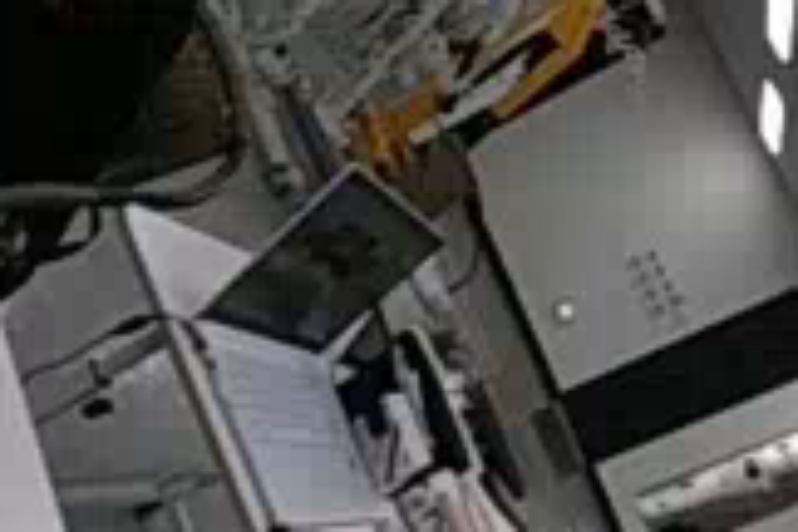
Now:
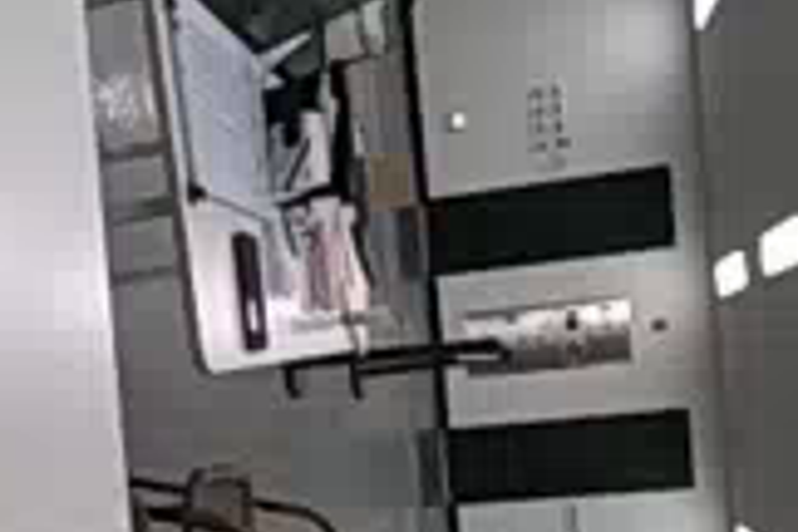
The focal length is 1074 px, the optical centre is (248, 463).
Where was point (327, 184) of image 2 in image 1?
[431, 463]
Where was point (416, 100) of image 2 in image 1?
[517, 306]
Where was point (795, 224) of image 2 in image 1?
out of view
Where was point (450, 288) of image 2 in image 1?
[612, 471]
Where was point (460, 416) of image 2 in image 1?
out of view
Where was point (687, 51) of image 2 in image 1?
[773, 180]
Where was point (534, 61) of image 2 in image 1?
[621, 234]
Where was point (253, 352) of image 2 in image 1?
out of view
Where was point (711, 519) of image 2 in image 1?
out of view
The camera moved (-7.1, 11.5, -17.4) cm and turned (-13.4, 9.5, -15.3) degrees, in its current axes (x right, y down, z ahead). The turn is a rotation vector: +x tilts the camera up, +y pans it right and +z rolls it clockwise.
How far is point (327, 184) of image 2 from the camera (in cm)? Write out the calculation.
Match in image 1: (431, 463)
Lens distortion: small
With the camera's turn undone = (431, 463) rotated by (13.4, -9.5, 15.3) degrees = (282, 237)
Parallax in y = 237 - 184 = 53 px
Pixels from centre = 237 - 463 = -226 px
Depth = (focal length * move down - pixels from centre * move ahead) / parallax = (1074 * 11.5 - (-226) * (-17.4)) / 53 = (12351 - 3932.4) / 53 = 8418.6 / 53 = 158.8 cm
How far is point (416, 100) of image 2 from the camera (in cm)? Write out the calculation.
Match in image 1: (517, 306)
Lens distortion: small
With the camera's turn undone = (517, 306) rotated by (13.4, -9.5, 15.3) degrees = (411, 104)
Parallax in x = 411 - 416 = -5 px, too small to triangulate
Depth by eye ≈ 985.2 cm
